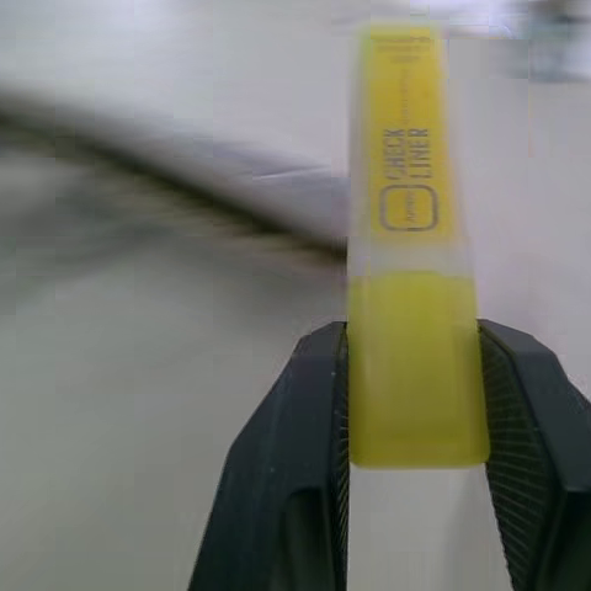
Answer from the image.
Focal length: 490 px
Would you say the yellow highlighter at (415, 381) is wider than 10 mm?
yes
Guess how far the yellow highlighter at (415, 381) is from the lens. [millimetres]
86 mm
